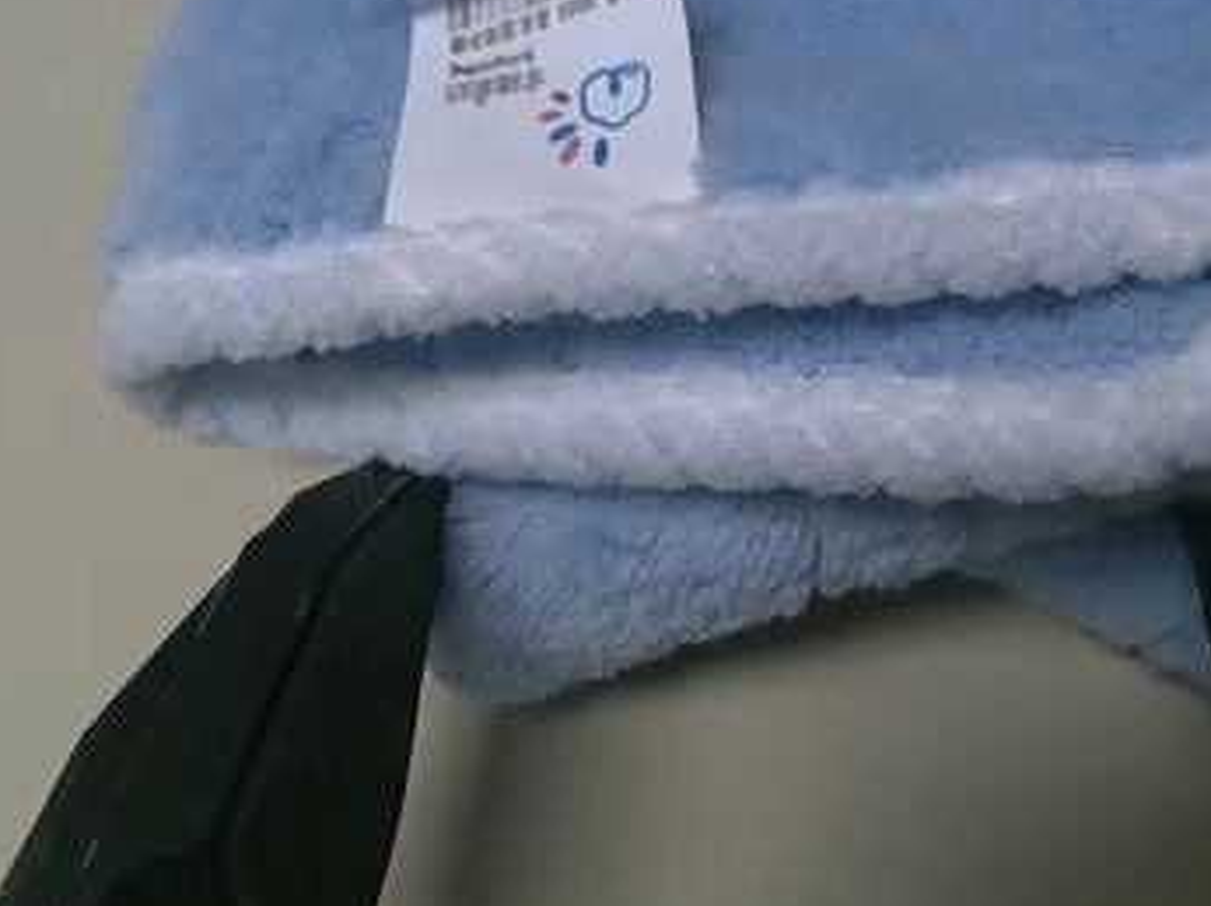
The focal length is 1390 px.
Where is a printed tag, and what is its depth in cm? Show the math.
Position in the image: (540, 47)
Opposite edges: (412, 68), (687, 38)
Apparent span = sqrt((687 - 412)^2 + (68 - 38)^2) = 277 px
Real span: about 2.5 cm
Depth = focal length * real span / apparent span = 1390 * 2.5 / 277 = 12.5 cm
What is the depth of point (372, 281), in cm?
10.7
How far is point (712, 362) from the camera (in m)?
0.110
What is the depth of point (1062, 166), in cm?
10.3
